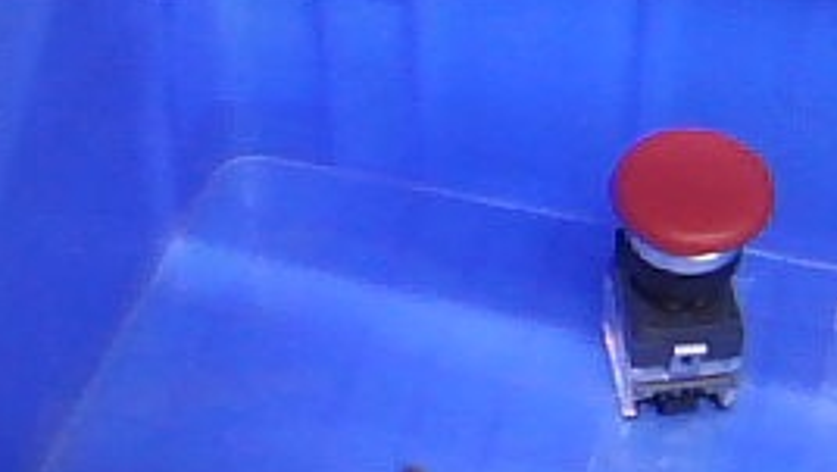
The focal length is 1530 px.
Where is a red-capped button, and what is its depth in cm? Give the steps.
Position in the image: (694, 192)
Opposite edges: (613, 192), (772, 192)
Apparent size = 772 − 613 = 159 px
Physical size ≈ 3.6 cm
Depth = focal length × physical size / apparent size = 1530 × 3.6 / 159 = 34.6 cm
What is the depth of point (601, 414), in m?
0.395
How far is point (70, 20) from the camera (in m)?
0.363
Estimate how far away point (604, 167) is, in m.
0.423
